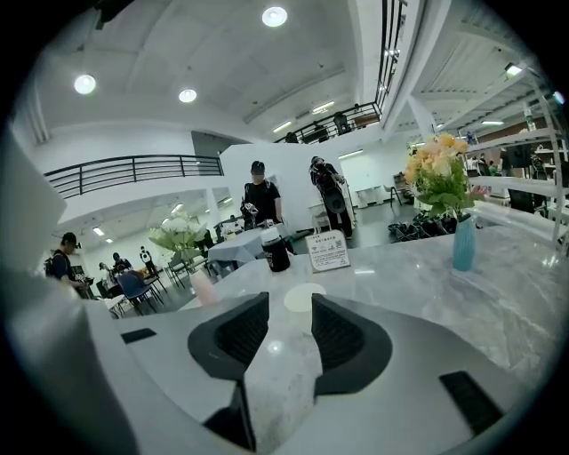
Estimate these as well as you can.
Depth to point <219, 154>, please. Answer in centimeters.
Estimated at 457.1 centimeters.

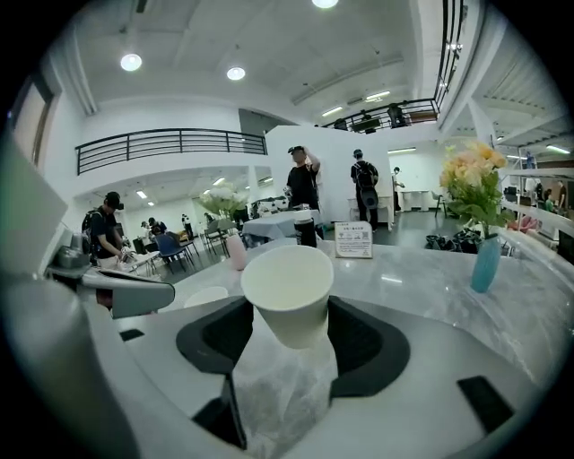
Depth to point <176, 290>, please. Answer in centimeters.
Estimated at 35.9 centimeters.

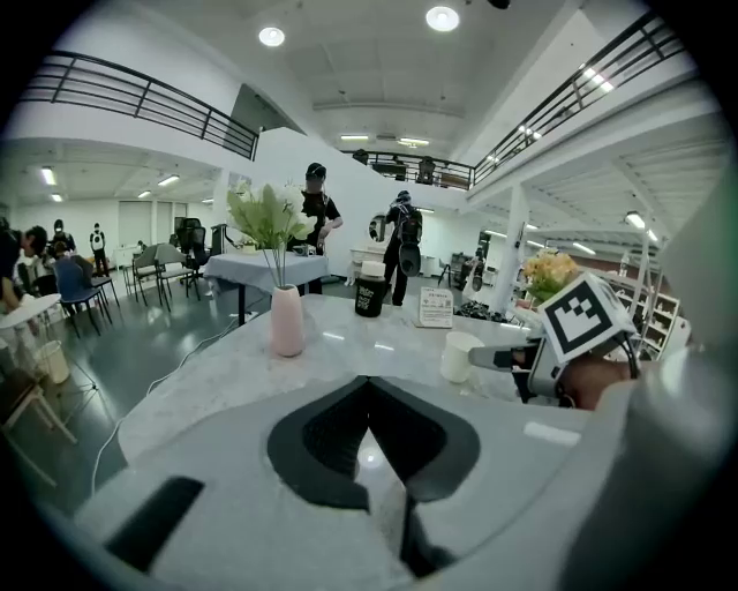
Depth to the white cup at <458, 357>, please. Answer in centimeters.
Estimated at 26.5 centimeters.

